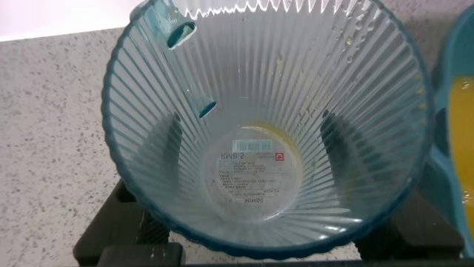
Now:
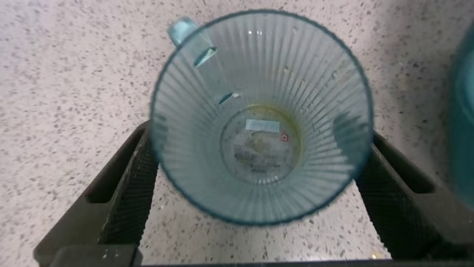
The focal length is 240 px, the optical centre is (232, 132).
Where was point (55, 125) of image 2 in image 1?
[78, 149]
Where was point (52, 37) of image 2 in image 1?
[78, 72]
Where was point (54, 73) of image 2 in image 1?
[79, 104]
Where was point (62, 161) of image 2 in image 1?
[83, 181]
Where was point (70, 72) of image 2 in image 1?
[93, 103]
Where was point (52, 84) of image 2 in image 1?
[76, 113]
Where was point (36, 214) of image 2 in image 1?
[57, 230]
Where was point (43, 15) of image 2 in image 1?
[71, 53]
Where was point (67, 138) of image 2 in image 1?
[88, 161]
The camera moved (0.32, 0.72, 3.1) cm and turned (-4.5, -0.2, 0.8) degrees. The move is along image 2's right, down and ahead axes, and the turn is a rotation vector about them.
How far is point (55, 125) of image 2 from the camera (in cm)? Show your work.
In image 1: (78, 149)
Lens distortion: small
With the camera's turn undone = (78, 149) rotated by (4.5, 0.2, -0.8) degrees = (80, 132)
Disparity in x = 80 - 55 = 25 px
Pixels from centre = 80 - 232 = -152 px
Depth = (focal length × move right - pixels from centre × move ahead) / disparity = (240 × 0.32 - (-152) × 3.1) / 25 = (76.8 - (-471.2)) / 25 = 548 / 25 = 21.9 cm
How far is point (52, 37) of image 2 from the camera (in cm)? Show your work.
In image 1: (78, 72)
Lens distortion: small
With the camera's turn undone = (78, 72) rotated by (4.5, 0.2, -0.8) degrees = (75, 54)
Disparity in x = 75 - 52 = 23 px
Pixels from centre = 75 - 232 = -157 px
Depth = (focal length × move right - pixels from centre × move ahead) / disparity = (240 × 0.32 - (-157) × 3.1) / 23 = (76.8 - (-486.7)) / 23 = 563.5 / 23 = 24.5 cm
